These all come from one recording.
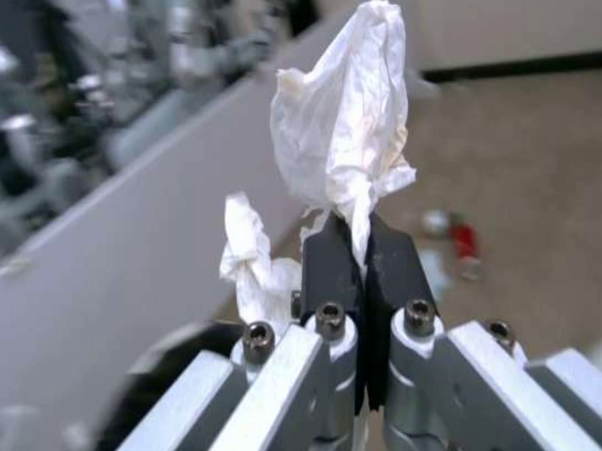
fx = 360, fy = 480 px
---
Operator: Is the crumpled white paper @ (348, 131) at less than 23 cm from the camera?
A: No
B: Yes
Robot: B
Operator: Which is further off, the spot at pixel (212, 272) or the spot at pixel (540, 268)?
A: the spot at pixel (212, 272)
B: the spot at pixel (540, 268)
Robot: A
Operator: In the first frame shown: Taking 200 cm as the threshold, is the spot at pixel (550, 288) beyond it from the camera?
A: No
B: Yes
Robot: A
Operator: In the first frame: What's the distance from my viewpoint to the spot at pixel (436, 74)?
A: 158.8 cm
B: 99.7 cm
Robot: A
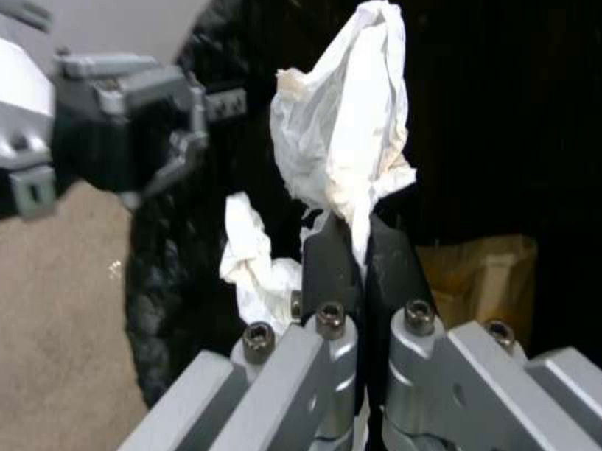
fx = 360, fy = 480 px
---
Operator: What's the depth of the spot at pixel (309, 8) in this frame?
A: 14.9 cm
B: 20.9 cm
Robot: B
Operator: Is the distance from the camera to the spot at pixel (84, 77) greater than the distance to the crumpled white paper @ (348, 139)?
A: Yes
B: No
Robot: A
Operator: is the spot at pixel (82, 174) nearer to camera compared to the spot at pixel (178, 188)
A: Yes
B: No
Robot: A
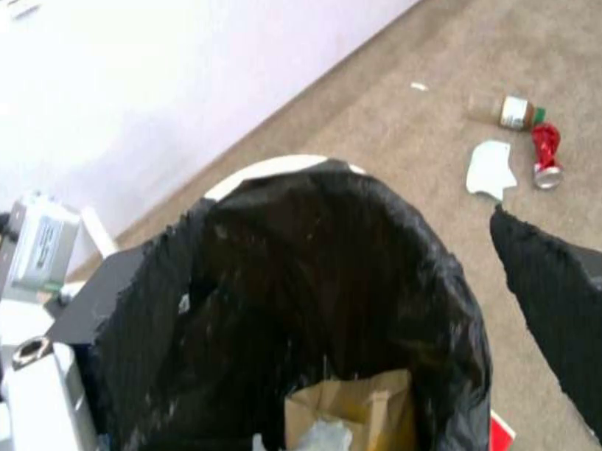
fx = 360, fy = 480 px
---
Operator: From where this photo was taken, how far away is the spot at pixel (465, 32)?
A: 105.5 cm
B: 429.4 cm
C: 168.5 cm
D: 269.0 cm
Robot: A
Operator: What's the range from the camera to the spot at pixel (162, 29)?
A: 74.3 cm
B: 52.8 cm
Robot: A
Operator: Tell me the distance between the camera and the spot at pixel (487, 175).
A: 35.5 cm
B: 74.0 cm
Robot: B
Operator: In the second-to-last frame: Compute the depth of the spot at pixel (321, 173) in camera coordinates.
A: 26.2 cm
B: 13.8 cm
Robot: B
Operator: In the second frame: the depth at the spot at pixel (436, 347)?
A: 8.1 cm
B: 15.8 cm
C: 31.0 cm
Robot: A
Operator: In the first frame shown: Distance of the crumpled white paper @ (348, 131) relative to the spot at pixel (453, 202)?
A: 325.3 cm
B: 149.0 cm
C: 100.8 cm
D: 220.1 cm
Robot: C
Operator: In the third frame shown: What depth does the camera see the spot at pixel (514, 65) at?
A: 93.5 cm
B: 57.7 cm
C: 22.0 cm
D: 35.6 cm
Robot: A
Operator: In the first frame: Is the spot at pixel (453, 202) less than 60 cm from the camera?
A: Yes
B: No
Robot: B
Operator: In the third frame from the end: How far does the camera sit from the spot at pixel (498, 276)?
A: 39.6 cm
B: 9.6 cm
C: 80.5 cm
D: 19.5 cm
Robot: C
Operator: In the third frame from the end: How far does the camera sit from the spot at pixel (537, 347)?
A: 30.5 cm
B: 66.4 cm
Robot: B
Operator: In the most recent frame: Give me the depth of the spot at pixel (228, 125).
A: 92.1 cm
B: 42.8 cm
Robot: A
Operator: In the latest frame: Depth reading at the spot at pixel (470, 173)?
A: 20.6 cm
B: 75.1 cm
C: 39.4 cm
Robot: B
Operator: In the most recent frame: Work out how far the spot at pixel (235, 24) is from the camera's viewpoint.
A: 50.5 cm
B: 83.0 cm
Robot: B
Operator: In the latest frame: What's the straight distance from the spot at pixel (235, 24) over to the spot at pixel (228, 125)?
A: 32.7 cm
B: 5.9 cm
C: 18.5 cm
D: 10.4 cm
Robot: C
